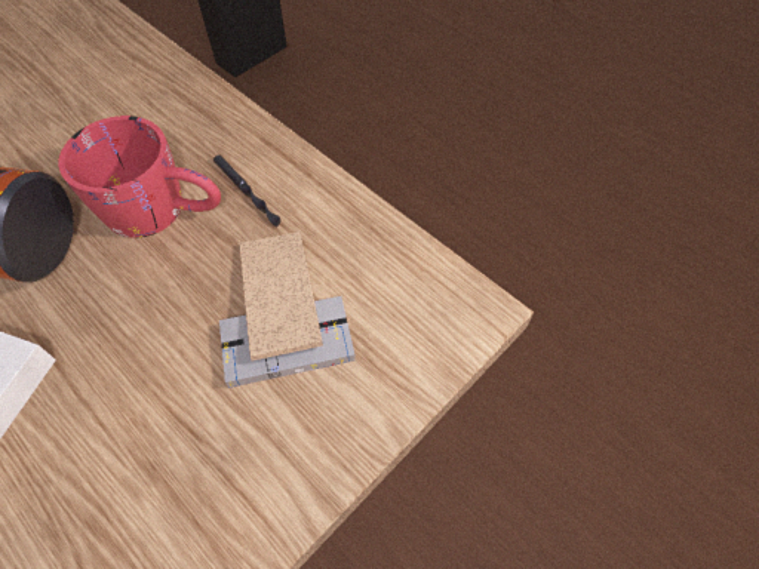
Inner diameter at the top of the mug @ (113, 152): 7.3 cm
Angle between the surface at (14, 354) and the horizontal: 0°
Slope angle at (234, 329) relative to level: 0°
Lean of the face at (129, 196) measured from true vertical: 2°
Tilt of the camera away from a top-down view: 32°
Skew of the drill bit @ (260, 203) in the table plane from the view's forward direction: 40°
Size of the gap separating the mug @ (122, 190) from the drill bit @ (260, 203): 3.3 cm
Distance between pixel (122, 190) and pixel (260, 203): 11.2 cm
